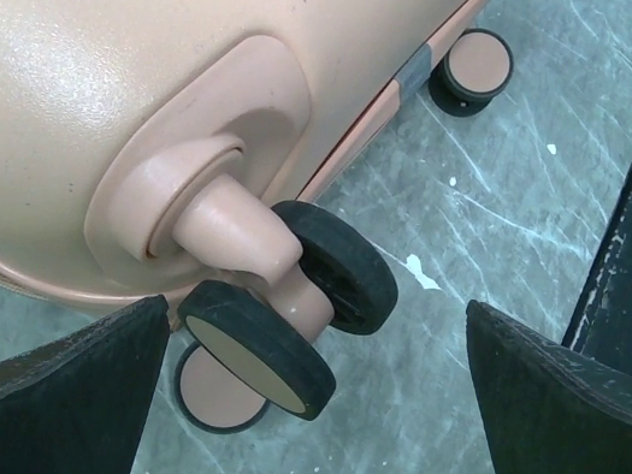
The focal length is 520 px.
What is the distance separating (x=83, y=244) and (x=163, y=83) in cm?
5.3

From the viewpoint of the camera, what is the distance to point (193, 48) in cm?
13.4

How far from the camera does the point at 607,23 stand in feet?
1.68

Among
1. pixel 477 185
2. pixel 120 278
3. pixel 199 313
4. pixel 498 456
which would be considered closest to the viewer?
pixel 498 456

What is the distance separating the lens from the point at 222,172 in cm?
14.1

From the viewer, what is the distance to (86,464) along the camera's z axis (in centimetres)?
10.1

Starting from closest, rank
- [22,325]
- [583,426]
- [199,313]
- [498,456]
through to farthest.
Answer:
[583,426] < [498,456] < [199,313] < [22,325]

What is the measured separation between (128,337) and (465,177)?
0.34 m

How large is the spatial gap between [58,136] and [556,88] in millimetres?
450

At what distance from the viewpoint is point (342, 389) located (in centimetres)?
33.6

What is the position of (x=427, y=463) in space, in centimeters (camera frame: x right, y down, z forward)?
(7.3, 14.8, 33.3)

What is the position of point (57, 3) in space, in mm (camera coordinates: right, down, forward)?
(-67, -61, 138)

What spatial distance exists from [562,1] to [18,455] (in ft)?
1.90

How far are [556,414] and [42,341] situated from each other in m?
0.30

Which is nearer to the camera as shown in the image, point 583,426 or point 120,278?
point 583,426

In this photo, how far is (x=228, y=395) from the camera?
30.8 centimetres

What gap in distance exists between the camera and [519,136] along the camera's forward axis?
437 mm

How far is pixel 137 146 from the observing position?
13.3cm

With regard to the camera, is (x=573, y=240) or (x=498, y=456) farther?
(x=573, y=240)

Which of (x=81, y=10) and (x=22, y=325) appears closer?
(x=81, y=10)

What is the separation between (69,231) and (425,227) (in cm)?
28.5

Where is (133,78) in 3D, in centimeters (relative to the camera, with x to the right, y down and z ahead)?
(-4.5, -3.9, 13.2)

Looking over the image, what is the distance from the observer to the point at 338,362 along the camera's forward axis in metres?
0.34
